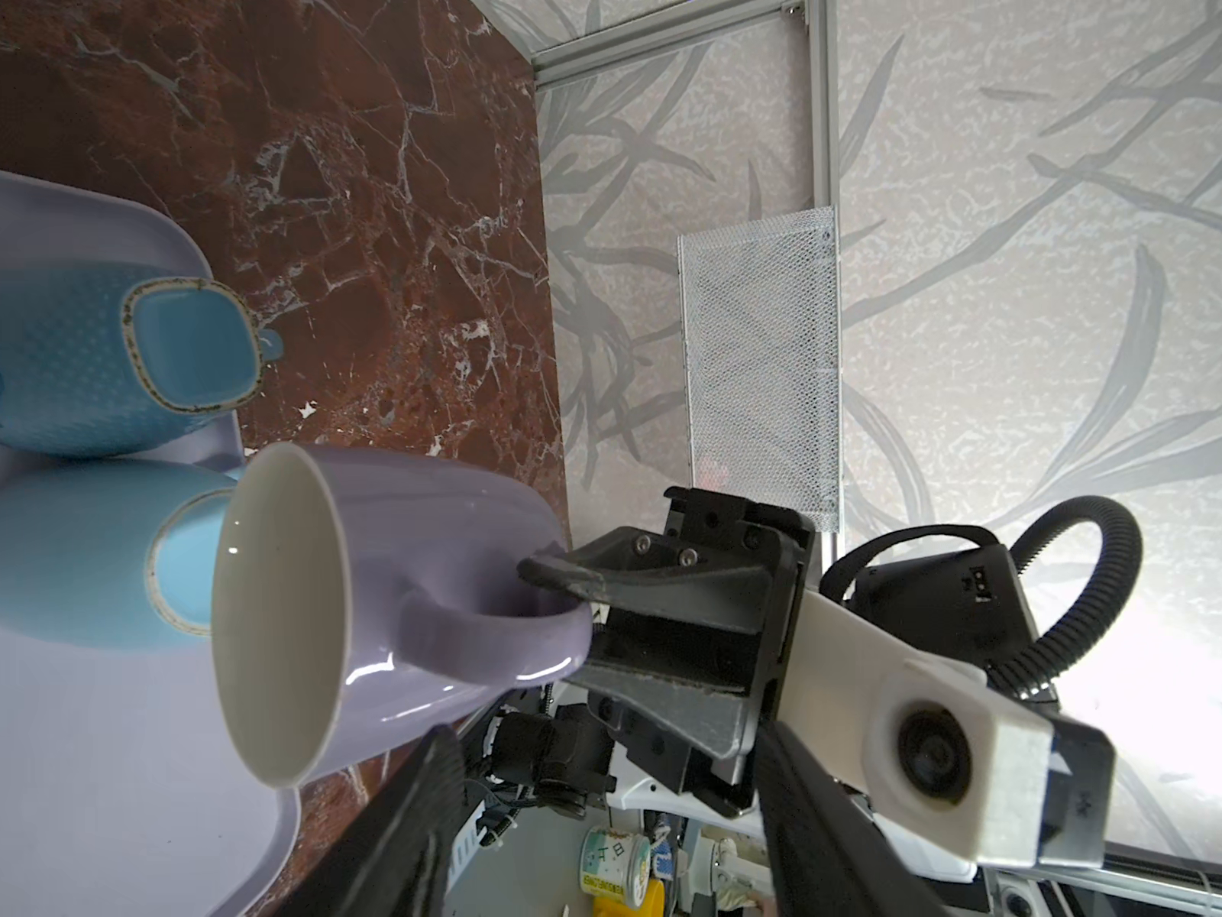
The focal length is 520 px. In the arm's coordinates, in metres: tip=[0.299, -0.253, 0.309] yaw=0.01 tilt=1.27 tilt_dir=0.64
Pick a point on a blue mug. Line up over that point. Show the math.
Blue mug: pixel (79, 358)
Going straight down, the gripper lands at: (339, 711)
Error right in the picture ≈ 0.009 m (measured parallel to the ground, though from here the point appears left of the landing spot)
Error up in the picture ≈ 0.096 m
Picture right, in the arm's axes = (cos(yaw), sin(yaw)) = (cos(0.01), sin(0.01)) = (1.000, 0.010)
Picture up, in the arm's axes = (-sin(yaw), cos(yaw)) = (-0.010, 1.000)
Move = error right · picture right + error up · picture up = 0.009 · (1.000, 0.010) + 0.096 · (-0.010, 1.000) = (0.008, 0.096) m
Goal = tip + move = (0.299, -0.253) + (0.008, 0.096) = (0.307, -0.157) m
Distance to move = √(0.008² + 0.096²) = 0.096 m
Lined up to begin with (within 0.02 m)? 0.096 ≥ 0.02, so no
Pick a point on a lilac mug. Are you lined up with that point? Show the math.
Lilac mug: pixel (379, 619)
Going straight down, the gripper lands at: (339, 711)
Error right in the picture ≈ 0.005 m
Error up in the picture ≈ 0.018 m
Picture right, in the arm's axes = (cos(yaw), sin(yaw)) = (cos(0.01), sin(0.01)) = (1.000, 0.010)
Picture up, in the arm's axes = (-sin(yaw), cos(yaw)) = (-0.010, 1.000)
Move = error right · picture right + error up · picture up = 0.005 · (1.000, 0.010) + 0.018 · (-0.010, 1.000) = (0.005, 0.018) m
Goal = tip + move = (0.299, -0.253) + (0.005, 0.018) = (0.304, -0.235) m
Distance to move = √(0.005² + 0.018²) = 0.019 m
Lined up (within 0.02 m)? 0.019 < 0.02, so yes
